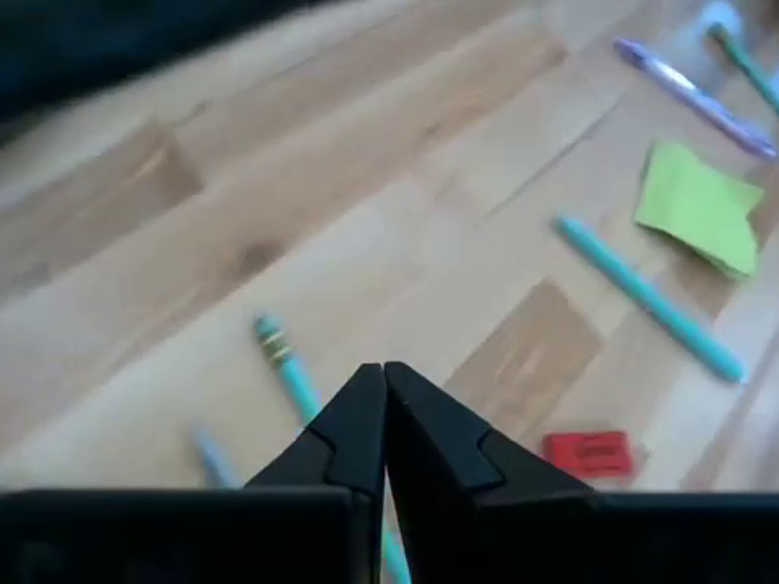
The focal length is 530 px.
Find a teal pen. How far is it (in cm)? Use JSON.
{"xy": [711, 351], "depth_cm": 28.7}
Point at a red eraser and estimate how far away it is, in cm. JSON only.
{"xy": [588, 455], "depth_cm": 23.7}
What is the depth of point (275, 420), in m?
0.20
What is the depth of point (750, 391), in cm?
29.5
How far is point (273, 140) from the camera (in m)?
0.24
